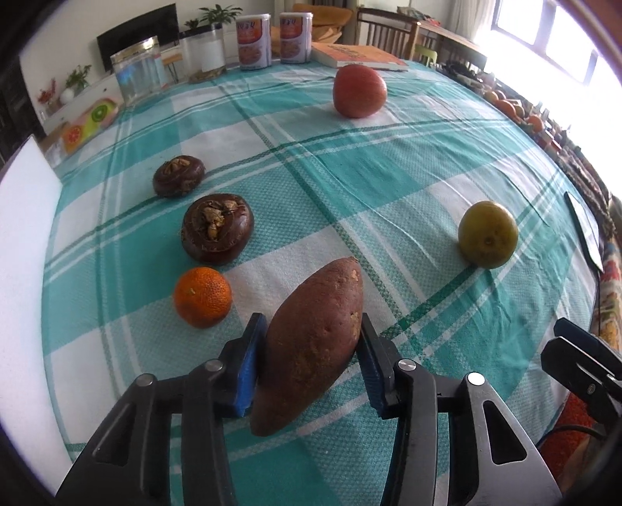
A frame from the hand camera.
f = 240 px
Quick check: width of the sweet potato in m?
0.037m.
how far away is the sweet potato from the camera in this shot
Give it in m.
0.088m.
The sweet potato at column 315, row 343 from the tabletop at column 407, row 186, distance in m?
0.159m.
